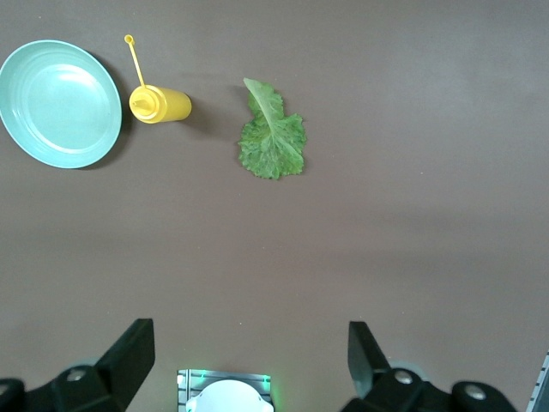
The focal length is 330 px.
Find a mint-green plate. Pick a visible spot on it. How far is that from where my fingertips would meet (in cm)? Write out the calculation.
Where the fingertips would meet: pixel (254, 328), depth: about 16.4 cm
Mint-green plate: pixel (60, 99), depth: about 54.8 cm
Ahead = object depth - fingertip depth = 54.8 - 16.4 = 38.4 cm
Right of the fingertips: about -34.9 cm
Down from the fingertips: about -24.0 cm
Distance = sqrt(ahead^2 + right^2 + down^2) = sqrt(38.4^2 + (-34.9)^2 + (-24.0)^2) = 57.2 cm
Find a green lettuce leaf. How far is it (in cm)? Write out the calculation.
Position in the image: (273, 139)
Edges: (269, 178), (276, 92)
Size in the image = sqrt((276 - 269)^2 + (178 - 92)^2) = 86 px
Actual size: about 14.2 cm
Depth = focal length * actual size / size in the image = 330 * 14.2 / 86 = 54.5 cm
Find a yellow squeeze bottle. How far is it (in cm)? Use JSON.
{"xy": [155, 105], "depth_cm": 41.3}
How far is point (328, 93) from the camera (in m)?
0.550
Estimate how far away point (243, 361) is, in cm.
68.8
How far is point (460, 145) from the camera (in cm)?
57.2
